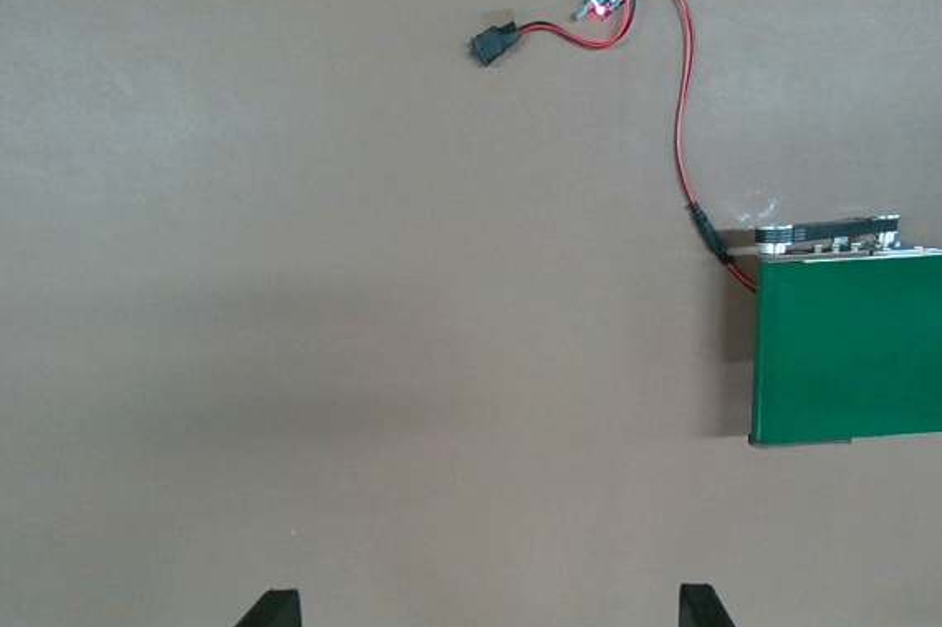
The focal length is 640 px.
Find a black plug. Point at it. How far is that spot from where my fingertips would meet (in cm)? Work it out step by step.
Where the fingertips would meet: at (494, 601), depth: about 16.4 cm
Black plug: at (494, 42), depth: about 48.4 cm
Ahead = object depth - fingertip depth = 48.4 - 16.4 = 32.0 cm
Right of the fingertips: about -2.1 cm
Down from the fingertips: about -30.3 cm
Total distance = sqrt(ahead^2 + right^2 + down^2) = sqrt(32.0^2 + (-2.1)^2 + (-30.3)^2) = 44.1 cm
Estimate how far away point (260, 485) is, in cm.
59.7
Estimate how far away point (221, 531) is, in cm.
61.0
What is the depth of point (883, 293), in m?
0.49
